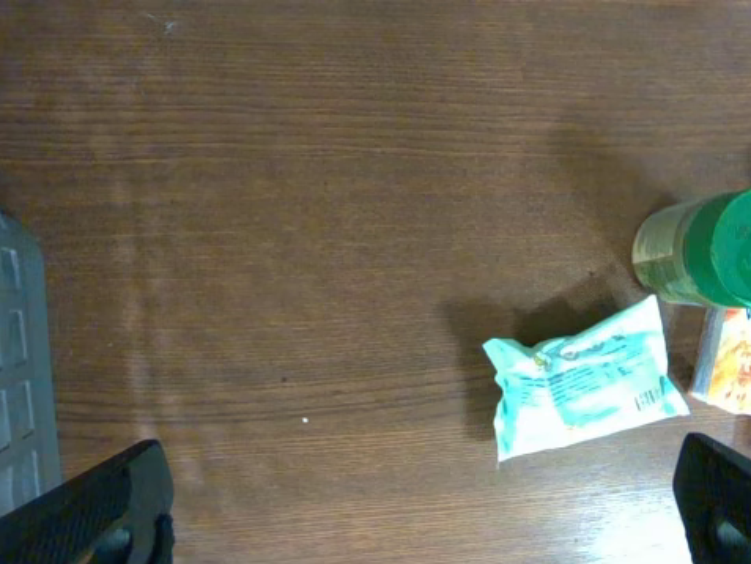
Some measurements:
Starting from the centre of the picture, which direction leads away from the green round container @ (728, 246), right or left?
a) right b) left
b)
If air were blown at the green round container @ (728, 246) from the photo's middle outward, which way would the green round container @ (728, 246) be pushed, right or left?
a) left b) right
b)
